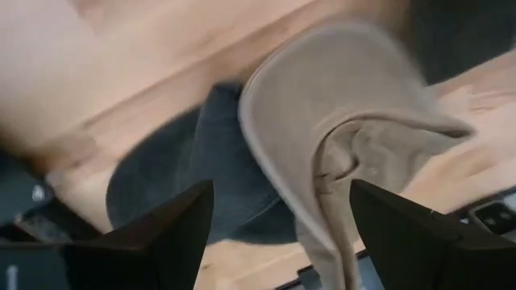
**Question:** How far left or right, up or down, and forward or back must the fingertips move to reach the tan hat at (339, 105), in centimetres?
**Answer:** It needs 5.7 centimeters to the right, 1.3 centimeters up and 12.5 centimeters forward.

